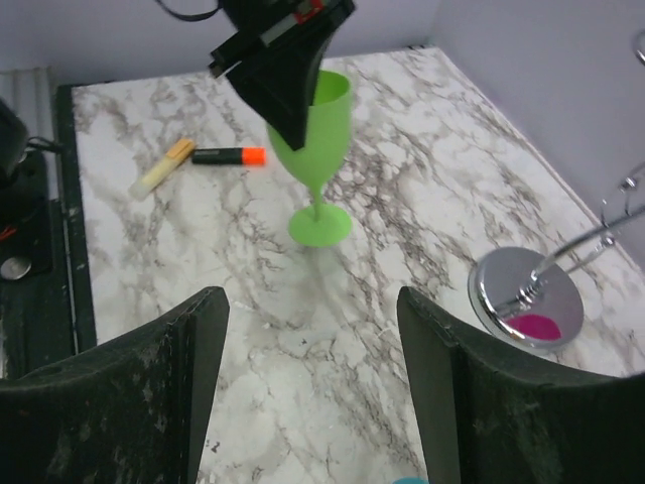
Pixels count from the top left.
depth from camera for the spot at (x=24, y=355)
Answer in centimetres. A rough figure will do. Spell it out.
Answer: forty centimetres
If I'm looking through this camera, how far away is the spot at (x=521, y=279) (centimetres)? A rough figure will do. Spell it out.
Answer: fifty-one centimetres
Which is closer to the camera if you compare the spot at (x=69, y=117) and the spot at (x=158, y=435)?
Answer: the spot at (x=158, y=435)
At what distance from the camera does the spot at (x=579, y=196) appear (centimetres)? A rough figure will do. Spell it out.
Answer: sixty-four centimetres
